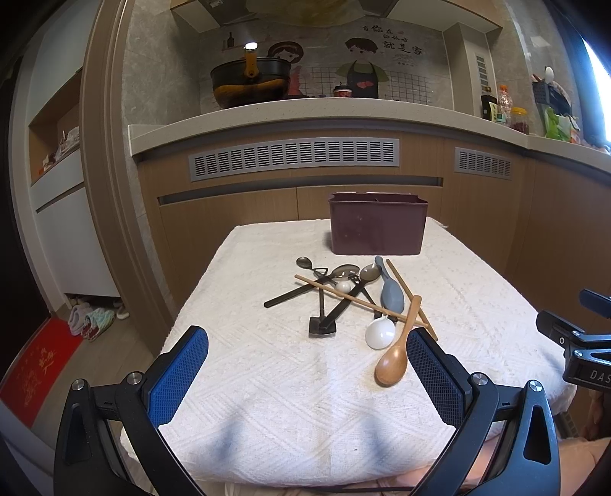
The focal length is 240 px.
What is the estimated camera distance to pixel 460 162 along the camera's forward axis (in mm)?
566

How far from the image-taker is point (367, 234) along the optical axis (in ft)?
1.379

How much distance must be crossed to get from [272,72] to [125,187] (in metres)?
0.599

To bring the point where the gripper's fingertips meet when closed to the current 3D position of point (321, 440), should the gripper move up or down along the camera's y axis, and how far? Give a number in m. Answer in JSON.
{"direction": "down", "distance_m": 0.115}

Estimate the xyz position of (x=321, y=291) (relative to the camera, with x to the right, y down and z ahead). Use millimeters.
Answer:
(22, 49, 340)

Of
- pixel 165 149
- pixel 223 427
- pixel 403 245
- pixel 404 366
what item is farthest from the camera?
pixel 165 149

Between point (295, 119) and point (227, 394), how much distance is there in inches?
23.15

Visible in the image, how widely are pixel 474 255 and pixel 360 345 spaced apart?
1.153 feet

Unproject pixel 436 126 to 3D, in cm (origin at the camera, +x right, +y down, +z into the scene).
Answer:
(37.2, -37.8, 52.1)

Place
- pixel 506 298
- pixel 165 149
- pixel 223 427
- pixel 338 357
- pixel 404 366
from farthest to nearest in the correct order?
pixel 165 149 > pixel 506 298 > pixel 338 357 > pixel 404 366 > pixel 223 427

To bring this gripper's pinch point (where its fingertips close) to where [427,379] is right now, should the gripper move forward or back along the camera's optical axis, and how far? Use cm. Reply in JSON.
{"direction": "back", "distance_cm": 4.9}

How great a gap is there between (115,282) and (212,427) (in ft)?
2.407

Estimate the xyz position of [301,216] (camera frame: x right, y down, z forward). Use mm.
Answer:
(-13, -119, 656)

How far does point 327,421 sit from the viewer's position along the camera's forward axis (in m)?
0.167

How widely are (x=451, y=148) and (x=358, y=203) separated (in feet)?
1.455

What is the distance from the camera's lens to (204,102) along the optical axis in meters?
0.954

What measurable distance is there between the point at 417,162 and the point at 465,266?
1.163 ft

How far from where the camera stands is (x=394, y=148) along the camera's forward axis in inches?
22.23

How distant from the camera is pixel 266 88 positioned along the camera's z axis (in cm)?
64.0

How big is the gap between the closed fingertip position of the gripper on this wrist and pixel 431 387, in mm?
77

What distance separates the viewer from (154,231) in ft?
2.192

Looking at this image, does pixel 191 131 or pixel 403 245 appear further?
pixel 191 131

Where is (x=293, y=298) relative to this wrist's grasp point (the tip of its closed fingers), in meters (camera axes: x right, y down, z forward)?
(-0.019, 0.023, 0.205)

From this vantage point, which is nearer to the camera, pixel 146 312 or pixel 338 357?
pixel 338 357

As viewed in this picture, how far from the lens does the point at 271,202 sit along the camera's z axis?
2.091 feet

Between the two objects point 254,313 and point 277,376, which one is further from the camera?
point 254,313

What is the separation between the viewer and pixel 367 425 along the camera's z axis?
0.520 ft
